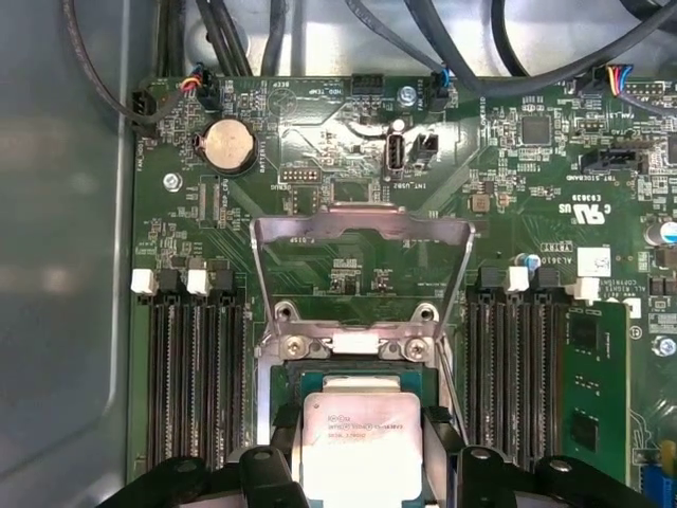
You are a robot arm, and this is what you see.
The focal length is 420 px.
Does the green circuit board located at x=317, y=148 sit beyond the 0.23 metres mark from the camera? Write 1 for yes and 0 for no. 0
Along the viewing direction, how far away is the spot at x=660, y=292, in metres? approx. 0.162 metres
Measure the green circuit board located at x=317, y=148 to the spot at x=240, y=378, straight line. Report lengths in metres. approx. 0.096 metres
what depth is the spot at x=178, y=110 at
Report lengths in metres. approx. 0.171 metres
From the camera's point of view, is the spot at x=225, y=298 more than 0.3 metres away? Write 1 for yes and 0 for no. 0
